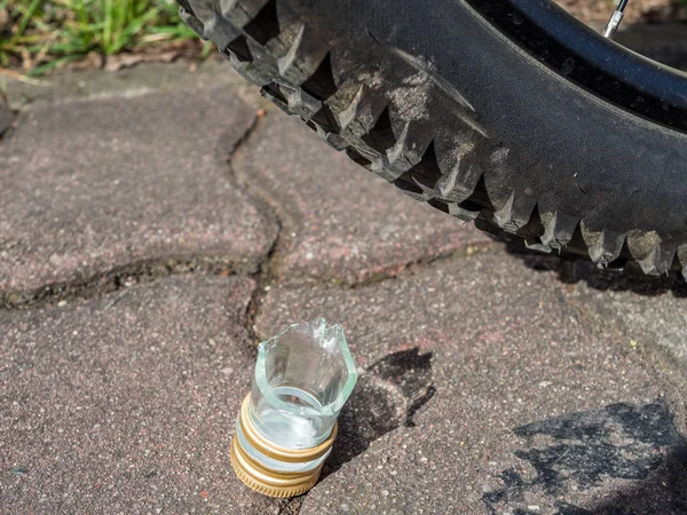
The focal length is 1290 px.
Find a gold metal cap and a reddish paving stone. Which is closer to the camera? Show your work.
Gold metal cap: pixel (276, 452), depth ~ 38.3 cm
Reddish paving stone: pixel (342, 208), depth ~ 51.2 cm
Comparison: 38.3 < 51.2
Answer: gold metal cap
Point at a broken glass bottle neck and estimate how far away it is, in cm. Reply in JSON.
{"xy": [301, 385], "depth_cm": 41.0}
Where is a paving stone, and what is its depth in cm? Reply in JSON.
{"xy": [131, 84], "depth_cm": 61.2}
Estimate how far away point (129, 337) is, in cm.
45.1
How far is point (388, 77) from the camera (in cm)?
37.3
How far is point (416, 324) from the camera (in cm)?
46.0
